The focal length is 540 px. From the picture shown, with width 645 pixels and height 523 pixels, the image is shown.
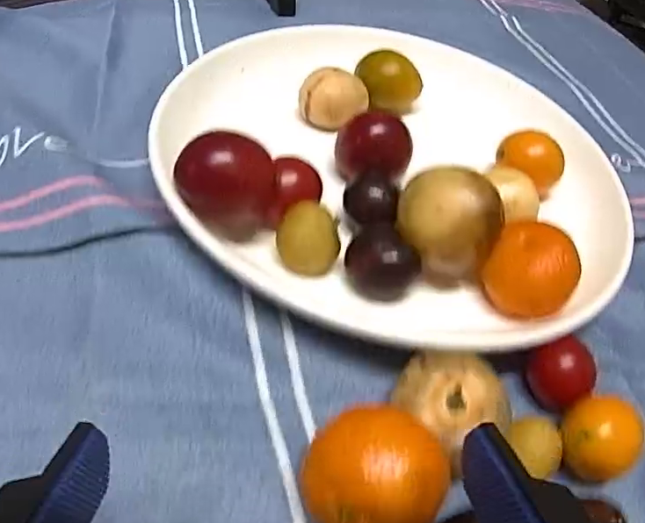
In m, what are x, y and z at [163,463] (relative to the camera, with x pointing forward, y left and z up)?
(0.170, 0.054, -0.069)

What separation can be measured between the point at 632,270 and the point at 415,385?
175 millimetres

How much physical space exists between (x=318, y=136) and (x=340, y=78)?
0.036 m

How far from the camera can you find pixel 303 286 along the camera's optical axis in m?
0.224

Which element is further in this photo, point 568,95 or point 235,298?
point 568,95

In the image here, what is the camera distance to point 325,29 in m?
0.340

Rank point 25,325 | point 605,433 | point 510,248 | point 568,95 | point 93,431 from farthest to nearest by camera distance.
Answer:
point 568,95 > point 510,248 > point 25,325 > point 605,433 > point 93,431

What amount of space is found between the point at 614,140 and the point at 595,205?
0.418ft

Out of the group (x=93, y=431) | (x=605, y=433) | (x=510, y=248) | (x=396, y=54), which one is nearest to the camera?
(x=93, y=431)

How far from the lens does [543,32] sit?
0.480m

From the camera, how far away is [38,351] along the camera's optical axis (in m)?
0.189

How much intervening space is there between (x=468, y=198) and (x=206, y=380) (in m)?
0.128

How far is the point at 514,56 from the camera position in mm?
429

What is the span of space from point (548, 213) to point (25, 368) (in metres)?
0.273

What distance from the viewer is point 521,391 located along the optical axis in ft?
0.692

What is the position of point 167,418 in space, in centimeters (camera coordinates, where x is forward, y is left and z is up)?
(18.1, 5.5, -5.6)

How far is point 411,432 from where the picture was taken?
15.0cm

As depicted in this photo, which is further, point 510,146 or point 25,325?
point 510,146

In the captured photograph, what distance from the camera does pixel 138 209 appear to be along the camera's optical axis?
0.766 feet

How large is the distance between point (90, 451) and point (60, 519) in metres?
0.020

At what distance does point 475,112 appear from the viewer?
34.1cm

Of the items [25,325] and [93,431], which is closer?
[93,431]

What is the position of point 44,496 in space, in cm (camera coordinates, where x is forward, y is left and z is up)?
(7.9, 4.8, -4.1)
